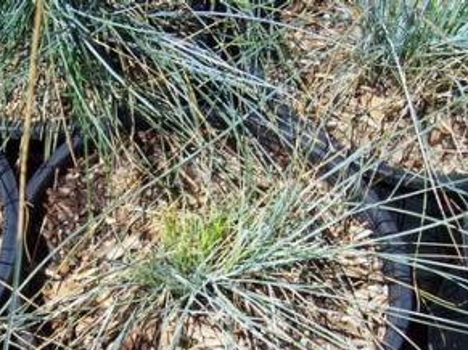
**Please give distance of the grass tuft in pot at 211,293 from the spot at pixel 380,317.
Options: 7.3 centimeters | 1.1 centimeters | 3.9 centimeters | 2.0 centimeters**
7.3 centimeters

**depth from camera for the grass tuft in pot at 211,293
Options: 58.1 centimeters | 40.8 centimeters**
58.1 centimeters

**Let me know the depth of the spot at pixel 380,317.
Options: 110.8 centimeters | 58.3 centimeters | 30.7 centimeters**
58.3 centimeters

